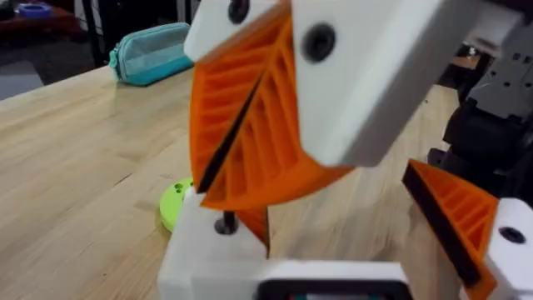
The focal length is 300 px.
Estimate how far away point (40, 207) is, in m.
0.35
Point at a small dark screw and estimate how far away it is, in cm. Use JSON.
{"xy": [225, 224], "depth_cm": 16.1}
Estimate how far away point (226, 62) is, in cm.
13.9
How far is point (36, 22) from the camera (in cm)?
261.0
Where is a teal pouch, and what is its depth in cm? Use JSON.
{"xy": [154, 50], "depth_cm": 62.1}
